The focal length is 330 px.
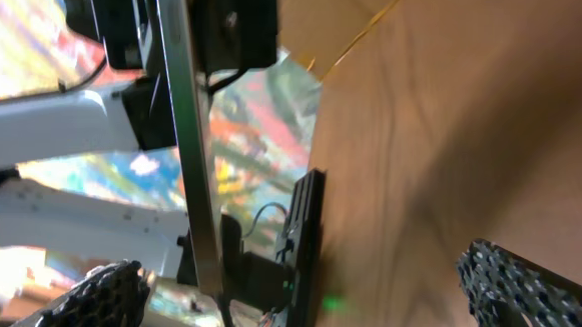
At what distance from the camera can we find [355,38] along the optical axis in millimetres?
743

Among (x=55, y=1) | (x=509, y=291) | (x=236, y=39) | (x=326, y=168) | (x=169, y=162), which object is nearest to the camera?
(x=509, y=291)

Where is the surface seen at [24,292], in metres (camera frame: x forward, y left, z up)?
(3.376, 2.789, -1.352)

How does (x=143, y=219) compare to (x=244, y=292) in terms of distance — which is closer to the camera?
(x=143, y=219)

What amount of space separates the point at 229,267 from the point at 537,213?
30.1 cm

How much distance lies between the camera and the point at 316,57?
0.799 metres

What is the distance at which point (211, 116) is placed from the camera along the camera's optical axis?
1032 millimetres

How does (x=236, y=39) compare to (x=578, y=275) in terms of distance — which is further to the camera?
(x=578, y=275)

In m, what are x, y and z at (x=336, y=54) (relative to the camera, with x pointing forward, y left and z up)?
(0.782, -0.109, 0.264)

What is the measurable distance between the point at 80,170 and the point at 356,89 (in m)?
1.315

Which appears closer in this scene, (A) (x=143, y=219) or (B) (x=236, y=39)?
(B) (x=236, y=39)

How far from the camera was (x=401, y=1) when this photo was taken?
63.3 cm

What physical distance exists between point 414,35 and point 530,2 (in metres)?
0.195

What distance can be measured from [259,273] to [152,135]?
0.219 m

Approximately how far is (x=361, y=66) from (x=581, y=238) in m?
0.506

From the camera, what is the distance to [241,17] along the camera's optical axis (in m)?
0.180

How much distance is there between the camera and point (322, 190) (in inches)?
20.71

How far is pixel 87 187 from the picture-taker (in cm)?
147.7

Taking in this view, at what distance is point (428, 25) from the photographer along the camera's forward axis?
0.497m

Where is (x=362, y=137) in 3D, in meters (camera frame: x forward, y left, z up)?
(0.504, -0.110, 0.040)

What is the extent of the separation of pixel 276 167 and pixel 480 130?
86.0cm

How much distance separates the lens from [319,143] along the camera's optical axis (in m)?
0.638

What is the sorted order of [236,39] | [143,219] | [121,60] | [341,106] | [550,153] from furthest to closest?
[341,106] → [143,219] → [550,153] → [121,60] → [236,39]
